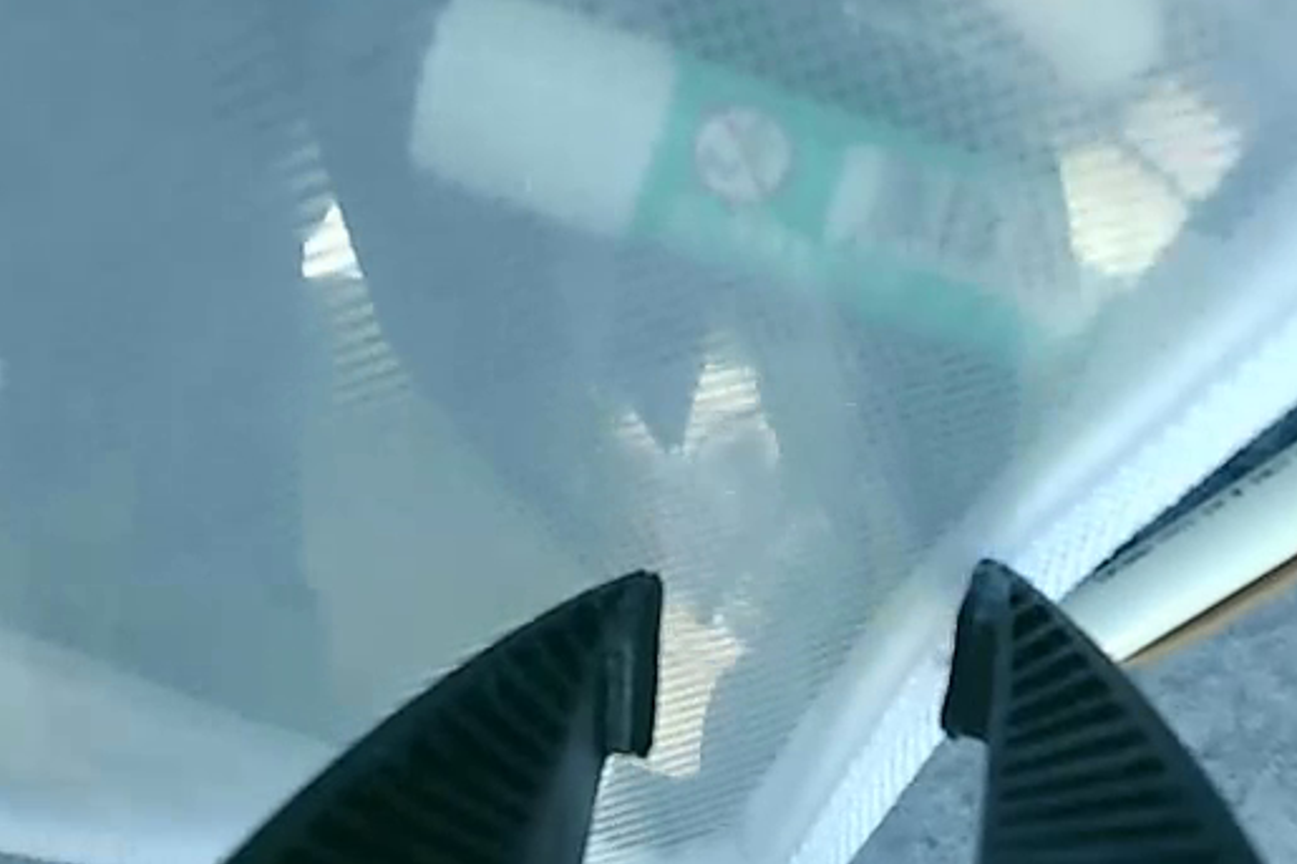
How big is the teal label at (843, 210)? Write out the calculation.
True size ≈ 4.7 cm
Edges: (659, 146), (1047, 281)
Apparent size = √((1047 - 659)² + (281 - 146)²) = 411 px
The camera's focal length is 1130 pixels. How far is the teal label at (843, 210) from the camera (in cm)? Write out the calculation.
Depth = focal length · true size / apparent size = 1130 · 4.7 / 411 = 12.9 cm
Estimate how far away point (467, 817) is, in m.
0.090
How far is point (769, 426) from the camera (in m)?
0.139
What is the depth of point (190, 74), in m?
0.119
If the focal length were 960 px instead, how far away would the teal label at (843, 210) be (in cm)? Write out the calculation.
Depth = focal length · true size / apparent size = 960 · 4.7 / 411 = 11.0 cm
